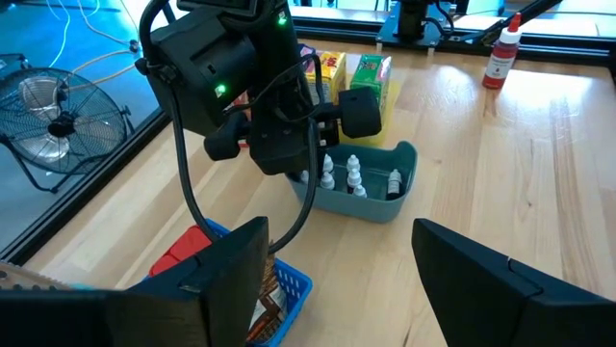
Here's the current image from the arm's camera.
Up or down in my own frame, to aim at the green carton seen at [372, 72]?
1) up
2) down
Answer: 1
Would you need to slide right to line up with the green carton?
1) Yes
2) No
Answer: 1
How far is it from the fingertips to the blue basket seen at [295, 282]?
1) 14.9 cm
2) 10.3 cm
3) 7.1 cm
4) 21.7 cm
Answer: 4
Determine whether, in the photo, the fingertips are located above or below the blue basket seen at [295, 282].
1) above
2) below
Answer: 1
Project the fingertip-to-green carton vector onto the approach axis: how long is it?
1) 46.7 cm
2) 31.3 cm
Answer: 2
